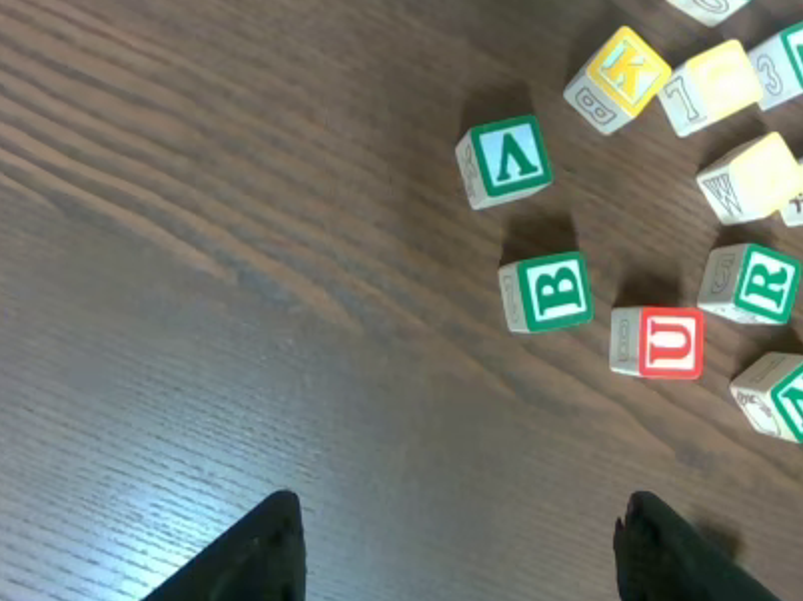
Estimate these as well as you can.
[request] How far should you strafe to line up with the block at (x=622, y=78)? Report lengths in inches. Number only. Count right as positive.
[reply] 2.8
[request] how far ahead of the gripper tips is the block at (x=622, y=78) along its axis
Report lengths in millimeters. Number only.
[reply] 222
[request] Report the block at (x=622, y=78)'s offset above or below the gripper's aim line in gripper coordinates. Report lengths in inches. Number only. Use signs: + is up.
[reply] 1.4
